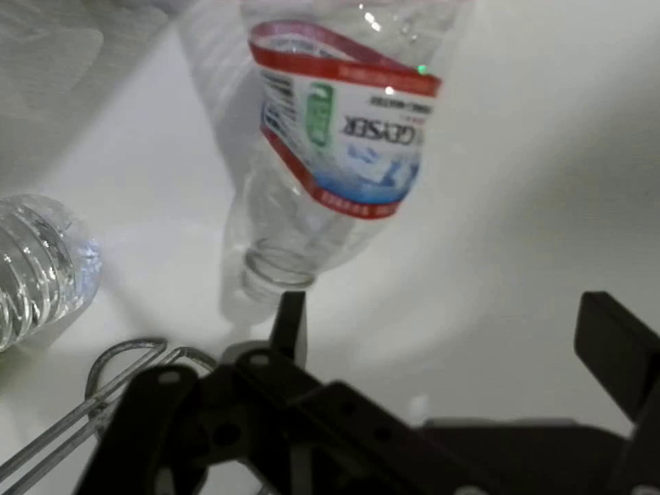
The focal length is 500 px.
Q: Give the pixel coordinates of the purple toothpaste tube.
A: There isn't a purple toothpaste tube in this view.
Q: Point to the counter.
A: (524, 90)
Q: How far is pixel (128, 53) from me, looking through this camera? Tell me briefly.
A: Approximately 0.213 metres.
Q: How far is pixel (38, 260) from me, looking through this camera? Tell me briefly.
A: Looks like 0.233 metres.
